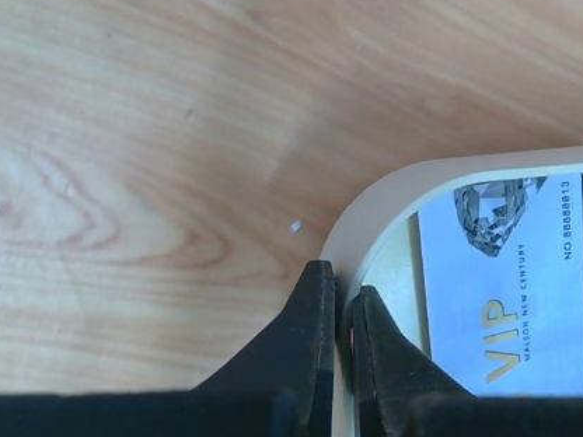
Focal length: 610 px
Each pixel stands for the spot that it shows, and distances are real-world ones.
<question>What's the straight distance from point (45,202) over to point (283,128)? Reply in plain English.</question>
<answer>roughly 0.064m</answer>
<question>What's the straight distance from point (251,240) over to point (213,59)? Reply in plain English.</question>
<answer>roughly 0.050m</answer>
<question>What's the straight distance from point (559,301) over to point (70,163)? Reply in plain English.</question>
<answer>roughly 0.147m</answer>
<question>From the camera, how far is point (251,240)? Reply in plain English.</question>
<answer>Point (251,240) sits about 0.173m away.</answer>
